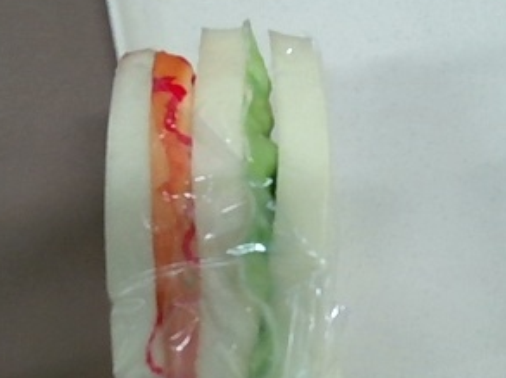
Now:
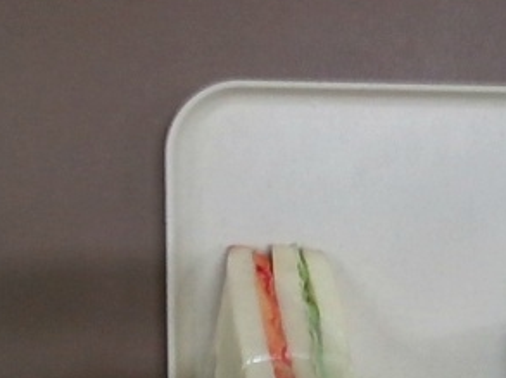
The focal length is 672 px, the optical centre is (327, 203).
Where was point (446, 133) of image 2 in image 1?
out of view
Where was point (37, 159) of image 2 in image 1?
out of view
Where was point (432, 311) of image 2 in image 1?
[487, 126]
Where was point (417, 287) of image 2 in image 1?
[463, 97]
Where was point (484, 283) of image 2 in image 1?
out of view
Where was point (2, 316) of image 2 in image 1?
out of view
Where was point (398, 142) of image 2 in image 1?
out of view
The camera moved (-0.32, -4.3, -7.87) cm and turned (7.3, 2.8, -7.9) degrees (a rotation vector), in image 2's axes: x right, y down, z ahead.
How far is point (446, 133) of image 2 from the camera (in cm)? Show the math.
Same point in image 1: out of view, so can't triangulate
Depth by eye ≈ 33.5 cm
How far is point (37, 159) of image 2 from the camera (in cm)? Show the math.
Same point in image 1: out of view, so can't triangulate
Depth by eye ≈ 31.1 cm
